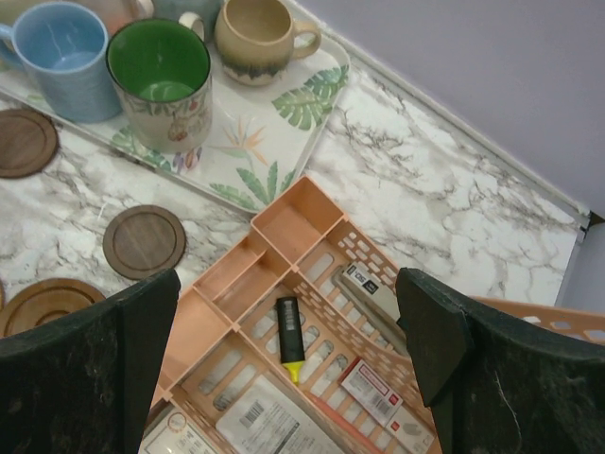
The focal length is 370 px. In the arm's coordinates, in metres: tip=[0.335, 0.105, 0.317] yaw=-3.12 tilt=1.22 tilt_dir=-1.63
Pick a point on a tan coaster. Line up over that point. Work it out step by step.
Tan coaster: at (51, 298)
Spot straight below the gripper: (239, 327)
Error right in the picture ~ -0.197 m
Error up in the picture ~ 0.029 m
Picture right, in the arm's axes = (cos(yaw), sin(yaw)) = (cos(-3.12), sin(-3.12)) = (-1.000, -0.022)
Picture up, in the arm's axes = (-sin(yaw), cos(yaw)) = (0.022, -1.000)
Move = error right * picture right + error up * picture up = -0.197 * (-1.000, -0.022) + 0.029 * (0.022, -1.000) = (0.198, -0.025) m
New position = tip + move = (0.335, 0.105) + (0.198, -0.025) = (0.533, 0.080) m
Distance to move = sqrt(0.198**2 + (-0.025)**2) = 0.200 m
Lined up to begin with (within 0.02 m)? 0.200 >= 0.02, so no
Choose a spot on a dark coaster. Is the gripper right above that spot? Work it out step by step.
Dark coaster: at (144, 240)
Spot straight below the gripper: (239, 327)
Error right in the picture ~ -0.113 m
Error up in the picture ~ 0.096 m
Picture right, in the arm's axes = (cos(yaw), sin(yaw)) = (cos(-3.12), sin(-3.12)) = (-1.000, -0.022)
Picture up, in the arm's axes = (-sin(yaw), cos(yaw)) = (0.022, -1.000)
Move = error right * picture right + error up * picture up = -0.113 * (-1.000, -0.022) + 0.096 * (0.022, -1.000) = (0.115, -0.094) m
New position = tip + move = (0.335, 0.105) + (0.115, -0.094) = (0.450, 0.011) m
Distance to move = sqrt(0.115**2 + (-0.094)**2) = 0.149 m
Lined up (within 0.02 m)? 0.149 >= 0.02, so no
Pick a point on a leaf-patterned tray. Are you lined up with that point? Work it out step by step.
Leaf-patterned tray: at (257, 148)
Spot straight below the gripper: (239, 327)
Error right in the picture ~ 0.014 m
Error up in the picture ~ 0.229 m
Picture right, in the arm's axes = (cos(yaw), sin(yaw)) = (cos(-3.12), sin(-3.12)) = (-1.000, -0.022)
Picture up, in the arm's axes = (-sin(yaw), cos(yaw)) = (0.022, -1.000)
Move = error right * picture right + error up * picture up = 0.014 * (-1.000, -0.022) + 0.229 * (0.022, -1.000) = (-0.009, -0.229) m
New position = tip + move = (0.335, 0.105) + (-0.009, -0.229) = (0.326, -0.124) m
Distance to move = sqrt((-0.009)**2 + (-0.229)**2) = 0.229 m
Lined up (within 0.02 m)? 0.229 >= 0.02, so no
